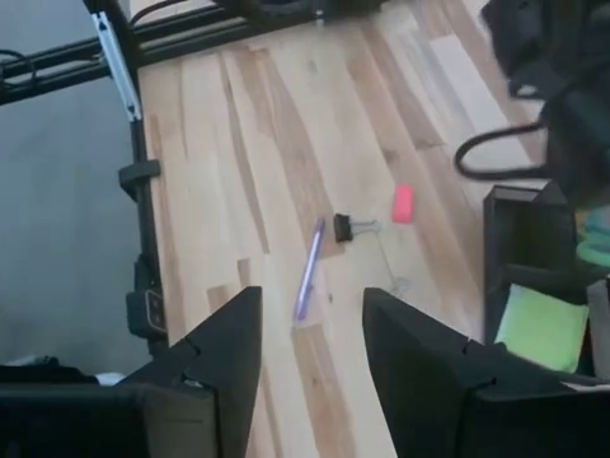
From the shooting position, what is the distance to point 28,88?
0.637 meters

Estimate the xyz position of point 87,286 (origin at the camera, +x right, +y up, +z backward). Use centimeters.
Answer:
(-78.4, -20.8, -141.6)

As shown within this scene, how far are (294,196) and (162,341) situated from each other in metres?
0.245

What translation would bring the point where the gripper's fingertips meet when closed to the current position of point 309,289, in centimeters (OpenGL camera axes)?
(0.2, -5.3, -38.4)

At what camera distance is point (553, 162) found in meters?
0.269

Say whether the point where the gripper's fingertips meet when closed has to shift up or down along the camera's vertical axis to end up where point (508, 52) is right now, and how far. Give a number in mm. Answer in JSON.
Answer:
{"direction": "up", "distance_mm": 132}

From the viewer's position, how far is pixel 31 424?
0.110 ft

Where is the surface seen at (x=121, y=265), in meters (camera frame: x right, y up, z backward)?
(-0.668, -0.132, -1.443)

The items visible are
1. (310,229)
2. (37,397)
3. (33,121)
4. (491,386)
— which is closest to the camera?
(37,397)

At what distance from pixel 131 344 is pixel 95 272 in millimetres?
308

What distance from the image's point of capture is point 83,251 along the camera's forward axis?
4.840 feet

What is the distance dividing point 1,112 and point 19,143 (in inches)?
9.13

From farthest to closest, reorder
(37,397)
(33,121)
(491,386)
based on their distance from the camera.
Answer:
1. (33,121)
2. (491,386)
3. (37,397)

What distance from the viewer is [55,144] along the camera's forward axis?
1.687 meters

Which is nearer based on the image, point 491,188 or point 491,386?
point 491,386

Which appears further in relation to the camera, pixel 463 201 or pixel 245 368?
pixel 463 201

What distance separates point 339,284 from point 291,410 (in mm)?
150

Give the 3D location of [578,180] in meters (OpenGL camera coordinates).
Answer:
(0.158, 0.028, -0.249)

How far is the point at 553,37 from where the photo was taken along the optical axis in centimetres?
23.3

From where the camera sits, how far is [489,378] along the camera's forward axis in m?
0.063

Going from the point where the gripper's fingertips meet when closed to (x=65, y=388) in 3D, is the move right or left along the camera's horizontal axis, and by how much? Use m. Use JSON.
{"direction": "left", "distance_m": 0.023}

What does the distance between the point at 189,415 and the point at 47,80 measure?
0.771 metres

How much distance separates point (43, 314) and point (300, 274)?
51.10 inches

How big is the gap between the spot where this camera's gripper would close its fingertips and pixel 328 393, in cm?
37.1

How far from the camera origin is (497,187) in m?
0.520

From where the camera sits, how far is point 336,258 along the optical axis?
0.508 metres

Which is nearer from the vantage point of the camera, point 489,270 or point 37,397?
point 37,397
